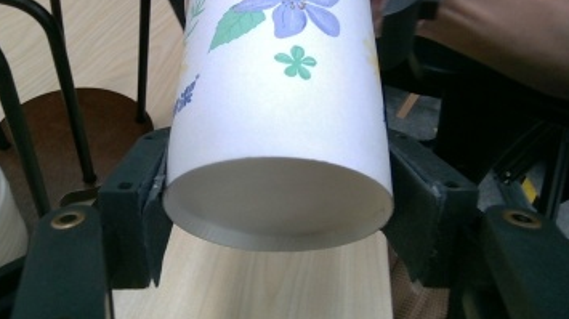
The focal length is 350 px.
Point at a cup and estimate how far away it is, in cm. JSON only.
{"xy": [278, 183], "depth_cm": 6.5}
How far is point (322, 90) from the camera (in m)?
0.064
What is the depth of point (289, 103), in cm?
6.2
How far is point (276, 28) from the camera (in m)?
0.071
